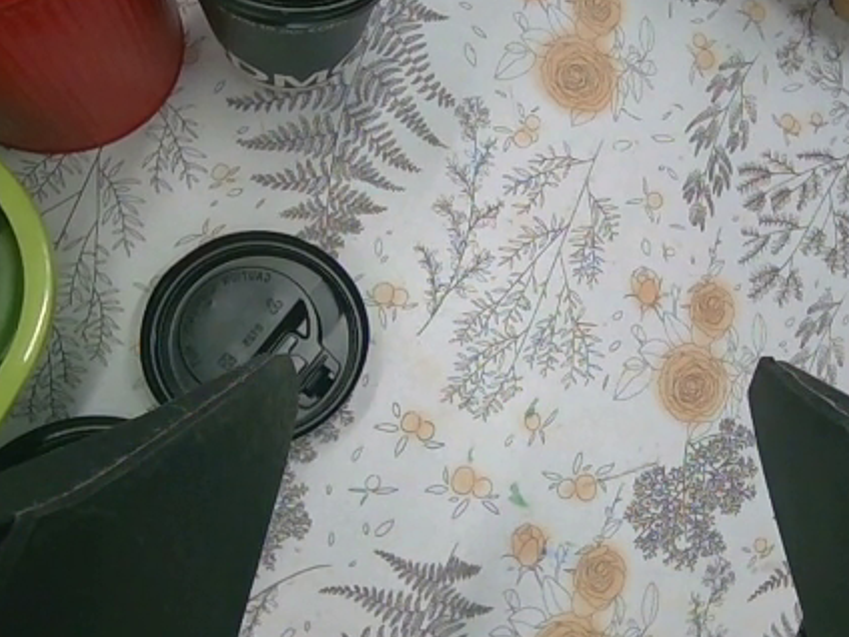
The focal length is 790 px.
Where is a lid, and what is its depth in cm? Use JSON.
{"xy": [255, 293], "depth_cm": 34.6}
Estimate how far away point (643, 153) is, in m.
0.417
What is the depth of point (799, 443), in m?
0.125
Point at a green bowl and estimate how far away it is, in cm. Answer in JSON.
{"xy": [23, 339], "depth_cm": 25.3}
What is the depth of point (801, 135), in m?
0.448
